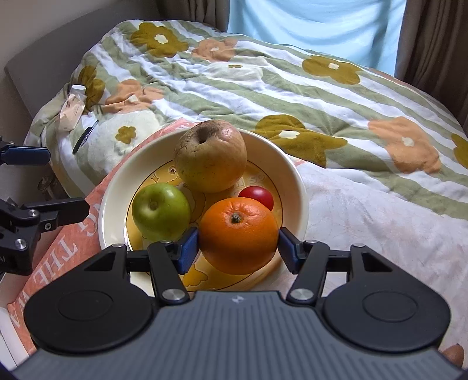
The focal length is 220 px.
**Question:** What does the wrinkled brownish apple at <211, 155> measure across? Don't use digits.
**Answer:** seven centimetres

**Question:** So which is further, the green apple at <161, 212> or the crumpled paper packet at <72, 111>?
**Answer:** the crumpled paper packet

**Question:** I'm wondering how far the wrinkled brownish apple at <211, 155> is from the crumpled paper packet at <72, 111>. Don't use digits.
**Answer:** eighty-one centimetres

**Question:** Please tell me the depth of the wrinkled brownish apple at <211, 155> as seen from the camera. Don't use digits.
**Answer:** eighteen centimetres

